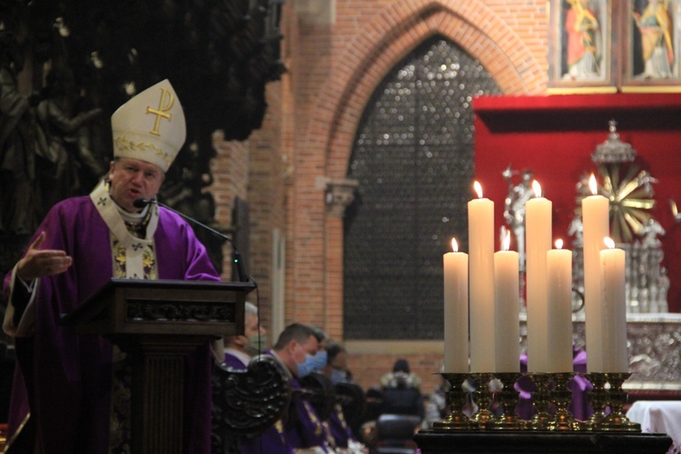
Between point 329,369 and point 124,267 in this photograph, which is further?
point 329,369

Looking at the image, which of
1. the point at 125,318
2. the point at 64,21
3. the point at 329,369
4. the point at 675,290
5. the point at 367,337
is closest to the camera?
the point at 125,318

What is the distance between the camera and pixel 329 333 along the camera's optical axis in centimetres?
3277

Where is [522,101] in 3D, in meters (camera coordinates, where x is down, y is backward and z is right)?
(-1.46, -27.15, 2.11)

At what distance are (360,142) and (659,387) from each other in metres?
12.2

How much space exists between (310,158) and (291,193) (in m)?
0.59

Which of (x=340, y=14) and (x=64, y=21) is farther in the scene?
(x=340, y=14)

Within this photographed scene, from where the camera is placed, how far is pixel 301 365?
16.2 m

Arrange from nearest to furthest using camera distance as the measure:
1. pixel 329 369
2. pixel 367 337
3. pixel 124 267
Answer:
pixel 124 267
pixel 329 369
pixel 367 337

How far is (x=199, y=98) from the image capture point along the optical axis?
1753 centimetres

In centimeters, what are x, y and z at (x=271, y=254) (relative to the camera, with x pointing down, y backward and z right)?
(34, -2897, -86)

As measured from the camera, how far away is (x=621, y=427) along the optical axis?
471cm

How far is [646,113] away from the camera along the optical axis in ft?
88.7

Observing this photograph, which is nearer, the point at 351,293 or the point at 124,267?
the point at 124,267

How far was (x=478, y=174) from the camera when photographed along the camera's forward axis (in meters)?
27.3

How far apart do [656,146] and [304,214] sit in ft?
23.6

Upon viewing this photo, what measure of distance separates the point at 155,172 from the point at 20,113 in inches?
109

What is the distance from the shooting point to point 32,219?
1196 cm

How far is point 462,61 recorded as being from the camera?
33.4 meters

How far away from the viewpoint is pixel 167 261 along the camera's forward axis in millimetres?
9178

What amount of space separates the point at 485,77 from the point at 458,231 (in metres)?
2.20

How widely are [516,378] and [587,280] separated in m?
0.26

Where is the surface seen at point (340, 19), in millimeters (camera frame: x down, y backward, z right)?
(-2936, -33098, -6)
